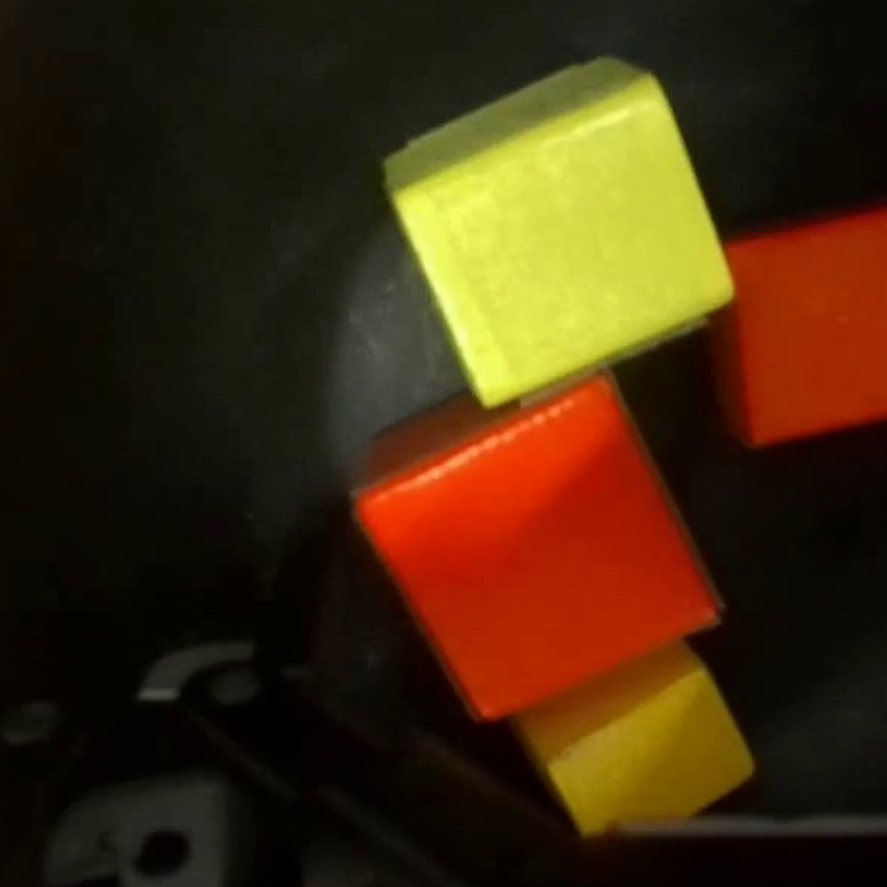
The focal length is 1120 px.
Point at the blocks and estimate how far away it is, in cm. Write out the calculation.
Position in the image: (539, 546)
Edge pixels: (404, 598), (659, 477)
Size in the image = √((659 − 404)² + (598 − 477)²) = 282 px
Actual size ≈ 3.6 cm
Depth = focal length × actual size / size in the image = 1120 × 3.6 / 282 = 14.3 cm
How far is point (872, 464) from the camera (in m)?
0.172
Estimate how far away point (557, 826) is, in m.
0.088
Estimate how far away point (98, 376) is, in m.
0.132
